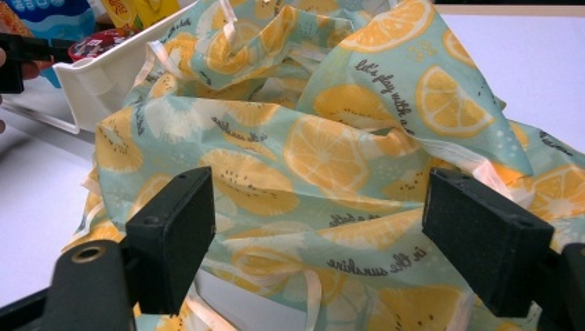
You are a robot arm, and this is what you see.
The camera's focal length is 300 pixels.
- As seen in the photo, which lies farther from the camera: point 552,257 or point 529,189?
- Point 529,189, I'd say.
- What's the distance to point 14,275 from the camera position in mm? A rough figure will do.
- 201 mm from the camera.
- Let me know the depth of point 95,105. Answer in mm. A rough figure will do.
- 251 mm or so.
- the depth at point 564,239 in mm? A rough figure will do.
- The camera is 119 mm from point 564,239.
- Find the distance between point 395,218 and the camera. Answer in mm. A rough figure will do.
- 108 mm, roughly.
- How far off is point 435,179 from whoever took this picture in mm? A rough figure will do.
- It's about 83 mm away.
